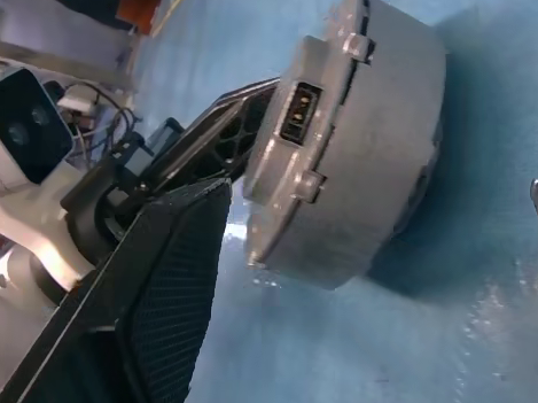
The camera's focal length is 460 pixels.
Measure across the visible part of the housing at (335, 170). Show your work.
Real size ≈ 7.8 cm
Edges: (288, 276), (406, 15)
Size in pixels = √((406 - 288)² + (276 - 15)²) = 286 px
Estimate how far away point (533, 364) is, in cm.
10.2
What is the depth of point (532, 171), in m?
0.114
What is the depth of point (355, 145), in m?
0.108
